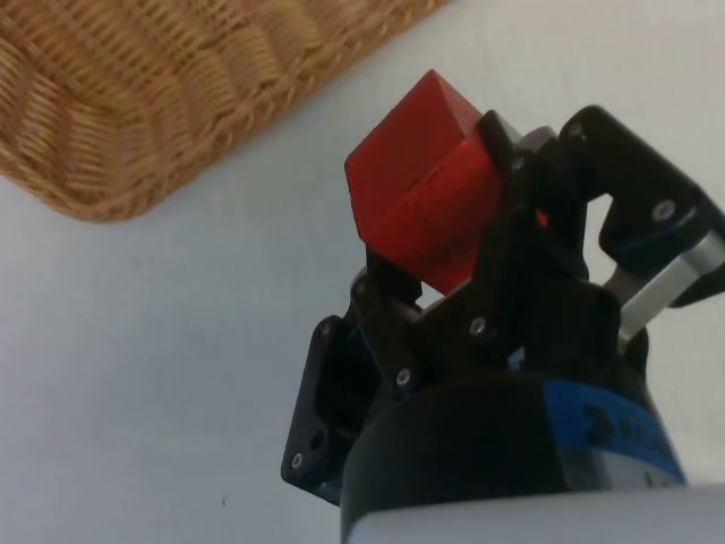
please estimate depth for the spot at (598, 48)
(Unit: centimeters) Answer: The spot at (598, 48) sits about 38.3 centimeters away.
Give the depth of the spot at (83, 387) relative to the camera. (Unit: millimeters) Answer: Depth: 501 millimeters.
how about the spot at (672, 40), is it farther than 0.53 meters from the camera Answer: No
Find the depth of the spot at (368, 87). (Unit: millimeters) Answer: 385 millimeters, roughly.
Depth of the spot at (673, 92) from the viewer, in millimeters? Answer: Roughly 404 millimeters.
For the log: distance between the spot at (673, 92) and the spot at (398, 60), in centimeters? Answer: Around 16.4 centimeters, point to point.
